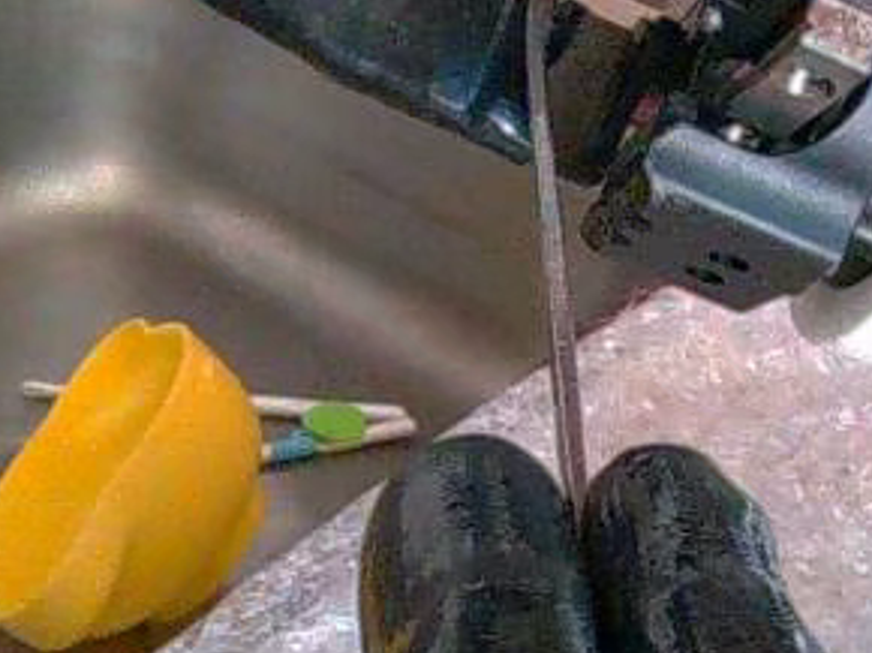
How wide is the yellow cup at (115, 522), so I know how far to open the claw (cm)?
Answer: ~10.6 cm.
Guess how far the yellow cup at (115, 522) is from the lens. Measure in cm.
Answer: ~37.1 cm.
